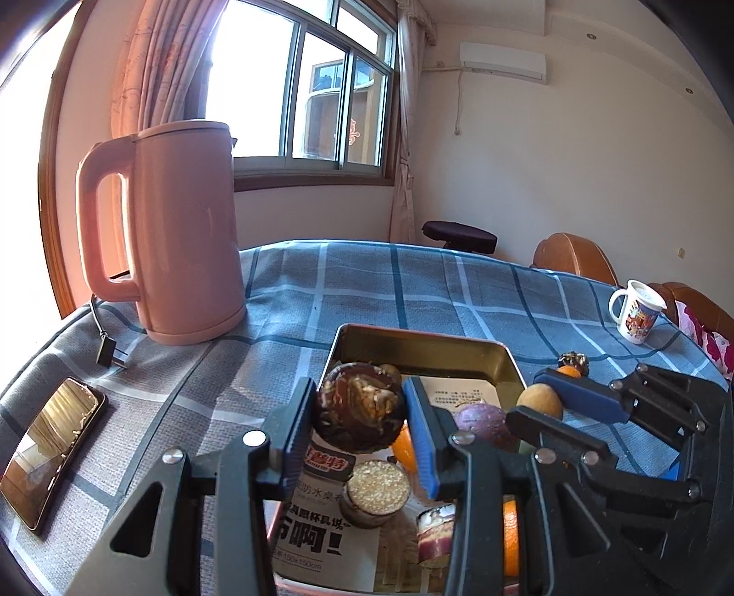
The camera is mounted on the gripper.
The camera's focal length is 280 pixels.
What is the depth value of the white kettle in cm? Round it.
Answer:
not found
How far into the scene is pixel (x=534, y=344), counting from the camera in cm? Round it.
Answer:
32cm
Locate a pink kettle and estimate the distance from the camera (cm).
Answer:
(x=184, y=229), 23cm
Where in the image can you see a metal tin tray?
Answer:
(x=426, y=342)
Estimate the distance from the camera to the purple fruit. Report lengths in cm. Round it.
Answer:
15cm
